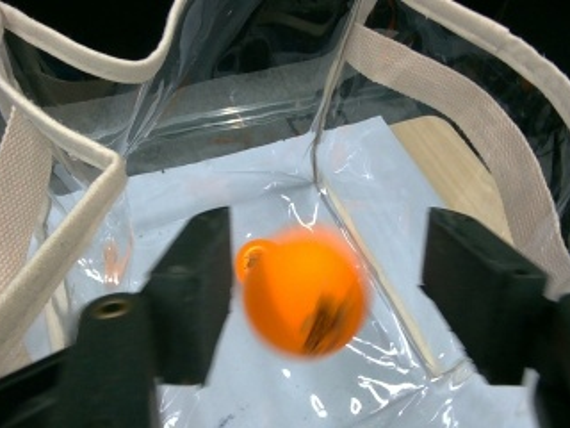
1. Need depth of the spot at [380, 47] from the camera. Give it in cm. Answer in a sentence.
The distance from the camera to the spot at [380, 47] is 22.2 cm.
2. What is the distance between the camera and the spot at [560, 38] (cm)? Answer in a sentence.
The z-distance from the camera to the spot at [560, 38] is 116.1 cm.
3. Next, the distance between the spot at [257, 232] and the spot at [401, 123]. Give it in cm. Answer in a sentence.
distance from the spot at [257, 232] to the spot at [401, 123] is roughly 22.2 cm
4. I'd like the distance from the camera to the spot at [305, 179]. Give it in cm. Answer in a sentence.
Measured from the camera, the spot at [305, 179] is 37.5 cm away.
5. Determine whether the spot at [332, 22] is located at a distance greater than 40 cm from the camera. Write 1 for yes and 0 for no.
0
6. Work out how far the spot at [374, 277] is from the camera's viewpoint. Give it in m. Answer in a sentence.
The estimated depth of the spot at [374, 277] from the camera is 0.329 m.
